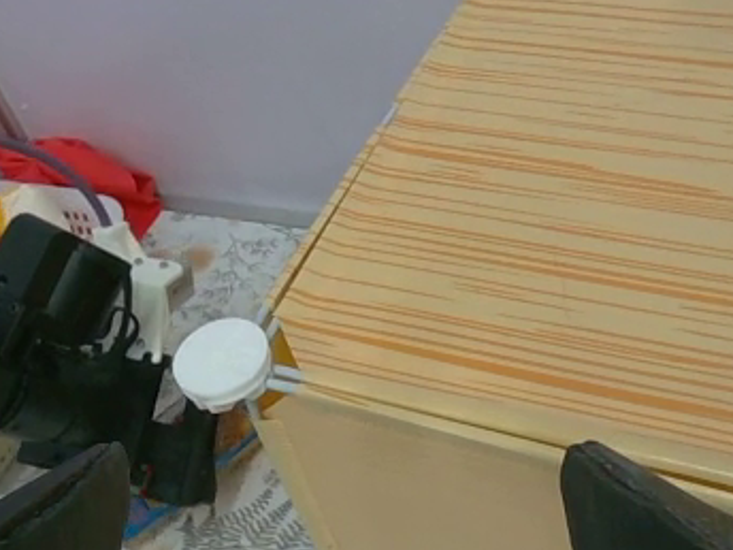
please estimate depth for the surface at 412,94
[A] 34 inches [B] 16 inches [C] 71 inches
[B] 16 inches
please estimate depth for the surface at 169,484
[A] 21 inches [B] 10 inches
[A] 21 inches
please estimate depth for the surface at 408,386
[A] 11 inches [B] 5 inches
[A] 11 inches
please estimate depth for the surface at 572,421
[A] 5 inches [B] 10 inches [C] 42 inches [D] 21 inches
[B] 10 inches
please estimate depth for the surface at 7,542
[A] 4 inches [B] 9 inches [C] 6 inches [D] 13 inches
[A] 4 inches
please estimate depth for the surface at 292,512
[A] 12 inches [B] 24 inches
[B] 24 inches
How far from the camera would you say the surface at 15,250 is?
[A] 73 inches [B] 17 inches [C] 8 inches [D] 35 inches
[B] 17 inches
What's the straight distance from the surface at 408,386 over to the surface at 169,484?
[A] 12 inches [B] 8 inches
[A] 12 inches
